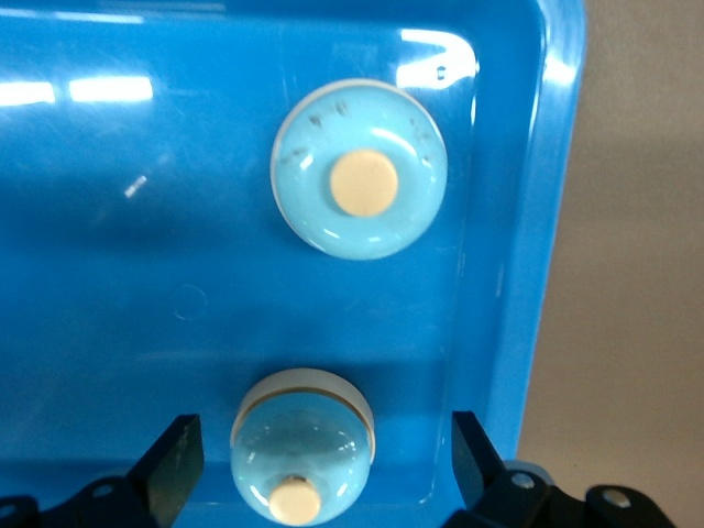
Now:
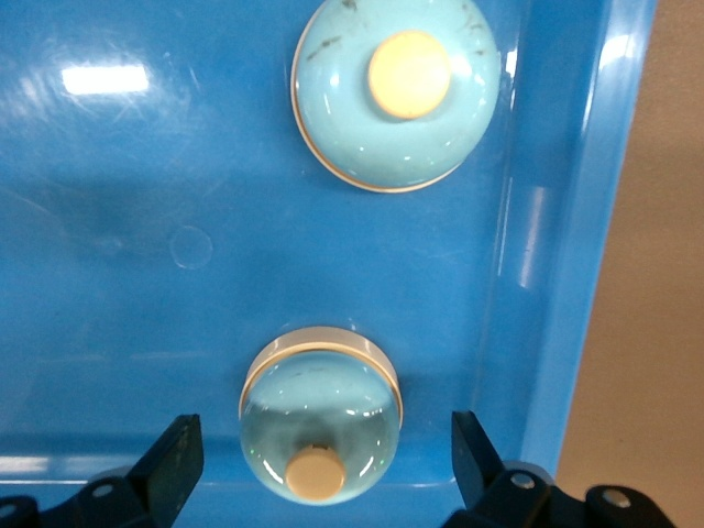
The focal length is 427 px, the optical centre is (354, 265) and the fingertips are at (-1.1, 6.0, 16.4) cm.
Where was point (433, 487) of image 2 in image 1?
[408, 506]
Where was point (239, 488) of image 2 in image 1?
[233, 507]
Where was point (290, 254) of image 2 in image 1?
[276, 308]
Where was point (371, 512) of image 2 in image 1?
out of view
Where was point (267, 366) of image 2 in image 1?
[256, 404]
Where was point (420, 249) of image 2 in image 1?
[390, 302]
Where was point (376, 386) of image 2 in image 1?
[349, 423]
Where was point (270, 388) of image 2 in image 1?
[257, 424]
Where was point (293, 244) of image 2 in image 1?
[278, 299]
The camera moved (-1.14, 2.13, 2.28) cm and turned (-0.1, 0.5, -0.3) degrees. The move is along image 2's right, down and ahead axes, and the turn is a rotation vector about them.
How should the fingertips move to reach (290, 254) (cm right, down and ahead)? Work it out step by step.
In image 1: (276, 308)
Lens distortion: small
With the camera's turn undone = (276, 308) rotated by (0.1, -0.5, 0.3) degrees = (272, 307)
Parallax in y = 307 - 254 = 53 px
Pixels from centre = 307 - 265 = 42 px
Depth = (focal length * move down - pixels from centre * move ahead) / parallax = (427 * 2.13 - 42 * 2.28) / 53 = (909.51 - 95.76) / 53 = 813.75 / 53 = 15.4 cm
Right of the camera = (x - centre x) * depth / focal length = (290 - 354) * 15.4 / 427 = -2.3 cm
Down from the camera = (y - centre y) * depth / focal length = (254 - 265) * 15.4 / 427 = -0.4 cm
Offset = (right, down, depth) - fingertips = (-2.3, -0.4, 15.4) - (-1.1, 6.0, 16.4) = (-1.2, -6.4, -1.0) cm
Between the fingers? no
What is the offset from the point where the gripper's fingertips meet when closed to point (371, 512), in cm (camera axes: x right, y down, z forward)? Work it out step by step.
In image 1: out of view, so can't triangulate
Depth by eye ~ 18.1 cm
Right of the camera = (x - centre x) * depth / focal length = (371 - 354) * 18.1 / 427 = 0.7 cm
Down from the camera = (y - centre y) * depth / focal length = (512 - 265) * 18.1 / 427 = 10.5 cm
Offset = (right, down, depth) - fingertips = (0.7, 10.5, 18.1) - (-1.1, 6.0, 16.4) = (1.8, 4.5, 1.7) cm
Between the fingers? no
